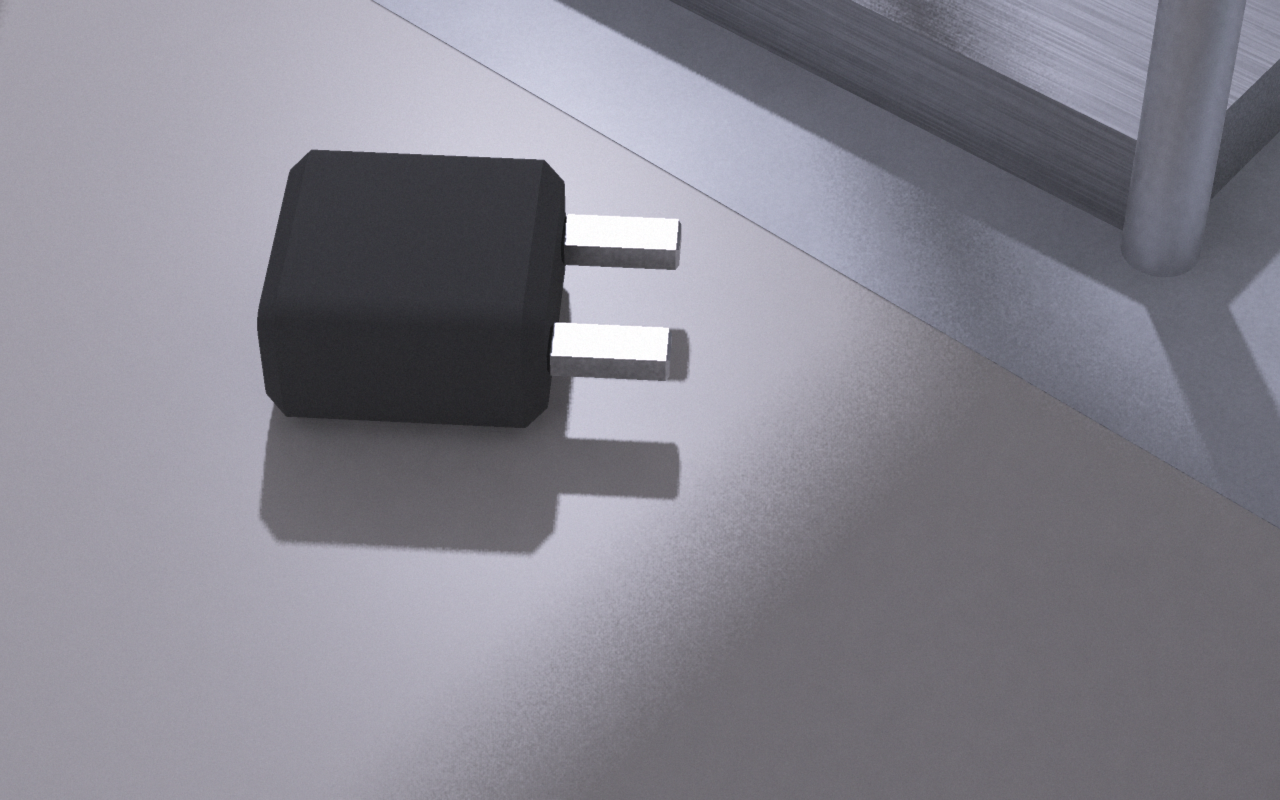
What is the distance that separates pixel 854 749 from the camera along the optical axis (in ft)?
1.227

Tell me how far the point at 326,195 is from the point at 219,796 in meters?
0.090

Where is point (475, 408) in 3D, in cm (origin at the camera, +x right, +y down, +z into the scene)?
(-2.3, 0.1, 40.6)

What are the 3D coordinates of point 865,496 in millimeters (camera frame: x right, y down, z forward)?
(31, 13, 404)

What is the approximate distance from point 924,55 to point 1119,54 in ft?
0.095

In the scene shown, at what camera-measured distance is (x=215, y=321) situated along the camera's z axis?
427 millimetres

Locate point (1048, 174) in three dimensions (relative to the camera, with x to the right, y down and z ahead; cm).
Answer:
(6.1, -3.4, 44.3)

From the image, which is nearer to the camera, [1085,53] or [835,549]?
[835,549]

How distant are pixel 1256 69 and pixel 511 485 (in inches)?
5.05

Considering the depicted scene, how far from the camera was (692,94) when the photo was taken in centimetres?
46.1

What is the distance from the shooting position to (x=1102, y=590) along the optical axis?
392 mm

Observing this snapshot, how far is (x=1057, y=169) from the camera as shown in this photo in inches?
17.37

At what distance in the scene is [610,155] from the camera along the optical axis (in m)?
0.452

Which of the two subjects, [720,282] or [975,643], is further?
[720,282]

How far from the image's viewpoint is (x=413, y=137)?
45.5 centimetres

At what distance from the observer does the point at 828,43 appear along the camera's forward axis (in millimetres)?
458

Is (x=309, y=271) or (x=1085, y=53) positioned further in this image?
(x=1085, y=53)

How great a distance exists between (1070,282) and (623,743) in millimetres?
106

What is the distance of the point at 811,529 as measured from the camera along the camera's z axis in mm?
399

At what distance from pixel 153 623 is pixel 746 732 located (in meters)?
0.079
